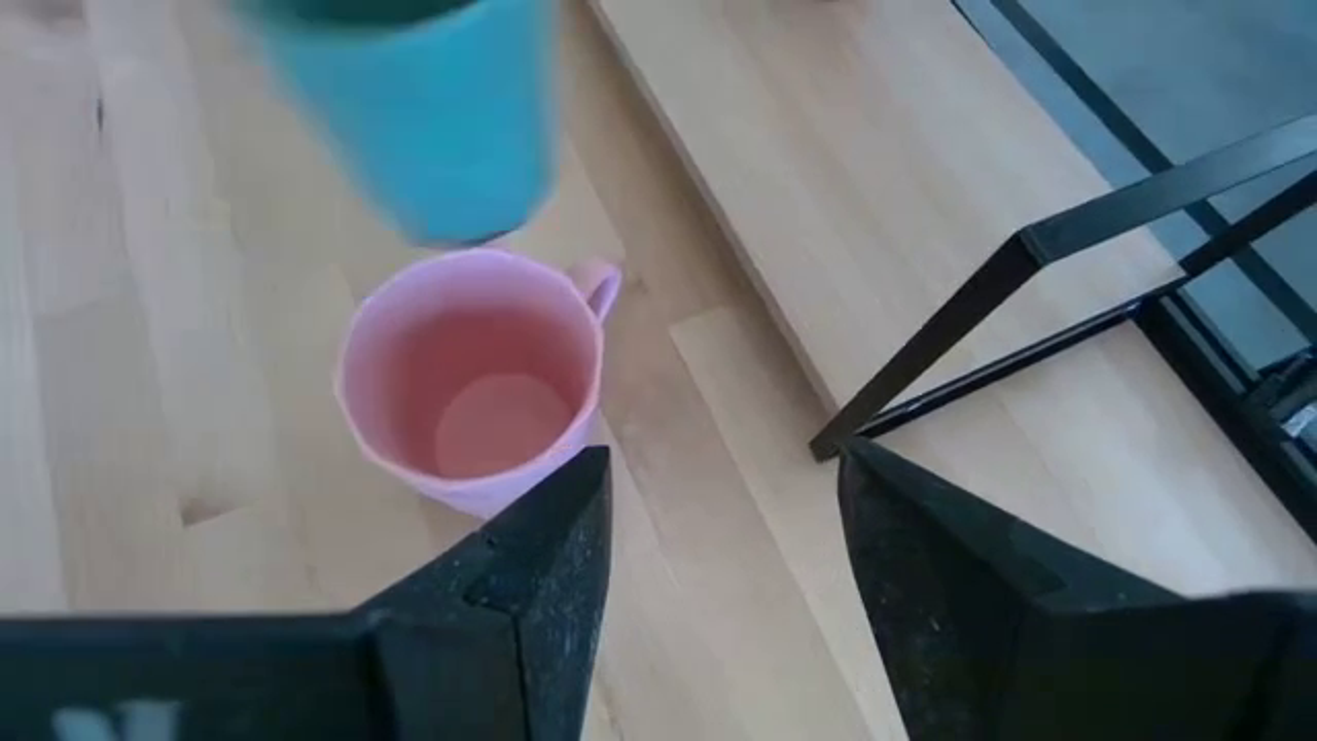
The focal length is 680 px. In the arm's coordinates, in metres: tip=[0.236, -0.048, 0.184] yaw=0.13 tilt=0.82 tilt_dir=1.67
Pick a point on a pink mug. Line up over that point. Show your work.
Pink mug: at (474, 346)
Going straight down, the gripper lands at: (671, 624)
Error right in the picture ≈ -0.087 m
Error up in the picture ≈ 0.109 m
Picture right, in the arm's axes = (cos(yaw), sin(yaw)) = (cos(0.13), sin(0.13)) = (0.992, 0.130)
Picture up, in the arm's axes = (-sin(yaw), cos(yaw)) = (-0.130, 0.992)
Move = error right × picture right + error up × picture up = -0.087 × (0.992, 0.130) + 0.109 × (-0.130, 0.992) = (-0.100, 0.097) m
Goal = tip + move = (0.236, -0.048) + (-0.100, 0.097) = (0.136, 0.049) m
Length of the move = √((-0.100)² + 0.097²) = 0.139 m
Lined up before moving (within 0.02 m)? 0.139 ≥ 0.02, so no
